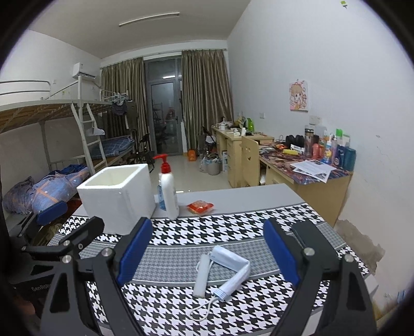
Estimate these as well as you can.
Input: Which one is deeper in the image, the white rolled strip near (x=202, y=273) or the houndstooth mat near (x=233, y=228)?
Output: houndstooth mat
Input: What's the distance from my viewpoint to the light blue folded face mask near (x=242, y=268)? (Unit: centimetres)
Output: 25.2
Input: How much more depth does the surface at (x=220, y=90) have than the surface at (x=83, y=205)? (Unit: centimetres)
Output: 311.7
